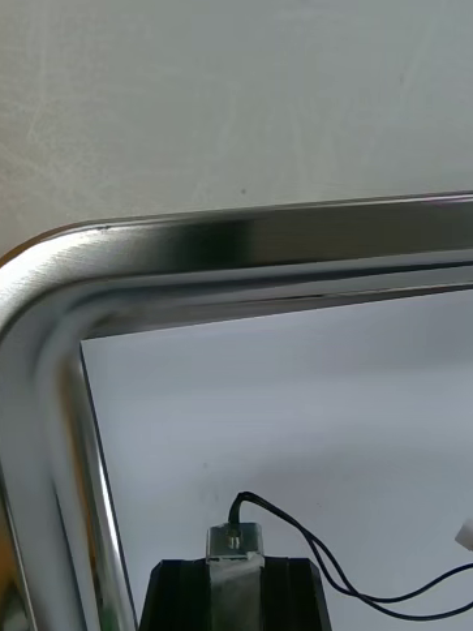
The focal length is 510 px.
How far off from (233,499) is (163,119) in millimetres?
106

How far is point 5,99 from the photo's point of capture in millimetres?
126

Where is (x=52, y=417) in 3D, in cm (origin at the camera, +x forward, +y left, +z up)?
(13.0, 4.7, -2.6)

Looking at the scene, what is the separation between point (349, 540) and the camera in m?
0.15

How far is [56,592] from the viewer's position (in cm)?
12.8

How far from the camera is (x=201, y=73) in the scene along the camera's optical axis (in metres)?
0.13

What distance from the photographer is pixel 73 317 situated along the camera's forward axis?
0.403ft

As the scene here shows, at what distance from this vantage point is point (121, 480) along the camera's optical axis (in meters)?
0.14

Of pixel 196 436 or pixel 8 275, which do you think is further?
pixel 196 436

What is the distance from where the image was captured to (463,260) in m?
0.12

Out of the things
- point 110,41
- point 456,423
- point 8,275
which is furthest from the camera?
point 456,423

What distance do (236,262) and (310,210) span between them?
19 millimetres

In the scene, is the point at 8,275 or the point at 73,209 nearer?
the point at 8,275

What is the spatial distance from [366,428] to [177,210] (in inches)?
3.19

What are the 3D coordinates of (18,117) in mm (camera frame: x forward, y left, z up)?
(127, 53, 48)

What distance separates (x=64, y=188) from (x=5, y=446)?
2.53 inches

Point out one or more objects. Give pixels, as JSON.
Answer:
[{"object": "thin black cable", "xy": [366, 599]}]

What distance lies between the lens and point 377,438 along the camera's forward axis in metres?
0.15
